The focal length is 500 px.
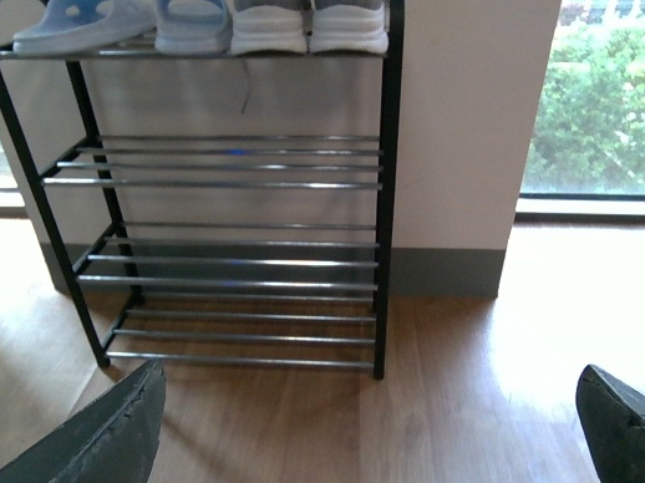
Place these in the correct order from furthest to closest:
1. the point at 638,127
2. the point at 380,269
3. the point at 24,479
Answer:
the point at 638,127, the point at 380,269, the point at 24,479

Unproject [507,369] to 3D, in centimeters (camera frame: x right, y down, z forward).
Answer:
(30.9, 21.4, 81.2)

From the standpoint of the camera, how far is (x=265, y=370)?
0.822 metres

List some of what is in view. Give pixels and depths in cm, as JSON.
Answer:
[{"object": "whole rack", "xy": [384, 148], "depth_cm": 62.4}]

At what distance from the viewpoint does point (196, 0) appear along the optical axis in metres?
0.607

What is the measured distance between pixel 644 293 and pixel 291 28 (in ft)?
2.945

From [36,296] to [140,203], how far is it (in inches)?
12.70

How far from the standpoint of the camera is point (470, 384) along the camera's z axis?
784mm

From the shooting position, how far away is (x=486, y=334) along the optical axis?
0.891 m

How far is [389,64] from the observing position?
0.554 meters

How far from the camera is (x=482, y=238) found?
0.965m

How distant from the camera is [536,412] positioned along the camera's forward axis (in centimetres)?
73.1

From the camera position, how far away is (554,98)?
46.39 inches

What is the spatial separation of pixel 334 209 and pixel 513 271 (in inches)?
17.25

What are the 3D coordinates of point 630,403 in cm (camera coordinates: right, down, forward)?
(5.3, 2.8, 8.2)

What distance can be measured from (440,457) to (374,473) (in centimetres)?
9.7

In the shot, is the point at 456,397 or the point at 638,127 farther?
the point at 638,127

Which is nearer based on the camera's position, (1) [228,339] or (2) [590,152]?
(1) [228,339]
